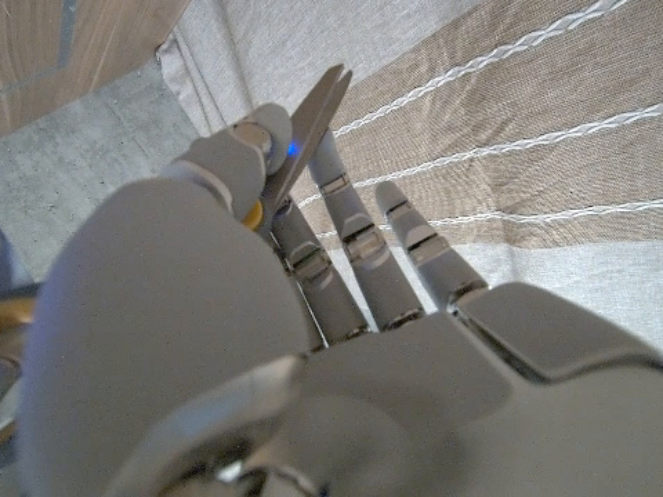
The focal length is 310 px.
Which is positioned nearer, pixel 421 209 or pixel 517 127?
pixel 517 127

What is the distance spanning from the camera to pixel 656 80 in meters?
0.316

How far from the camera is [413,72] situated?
0.448 meters

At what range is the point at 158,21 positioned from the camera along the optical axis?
0.558 meters

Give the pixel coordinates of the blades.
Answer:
(311, 126)

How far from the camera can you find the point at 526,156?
16.57 inches

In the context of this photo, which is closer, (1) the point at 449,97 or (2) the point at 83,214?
(1) the point at 449,97

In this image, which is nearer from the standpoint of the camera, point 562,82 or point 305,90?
point 562,82

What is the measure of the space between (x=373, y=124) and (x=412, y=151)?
0.078 metres

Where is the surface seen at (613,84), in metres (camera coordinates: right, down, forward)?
(0.287, -0.153, 0.334)

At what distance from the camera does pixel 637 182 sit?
375 millimetres

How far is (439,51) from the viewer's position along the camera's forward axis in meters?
0.413

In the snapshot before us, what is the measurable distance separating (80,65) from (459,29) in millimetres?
600

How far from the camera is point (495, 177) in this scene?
1.539ft

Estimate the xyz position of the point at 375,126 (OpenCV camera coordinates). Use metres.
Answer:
(0.073, -0.192, 0.536)

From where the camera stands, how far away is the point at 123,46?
560 mm

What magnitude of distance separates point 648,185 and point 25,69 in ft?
2.622

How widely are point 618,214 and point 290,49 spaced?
52.2 cm
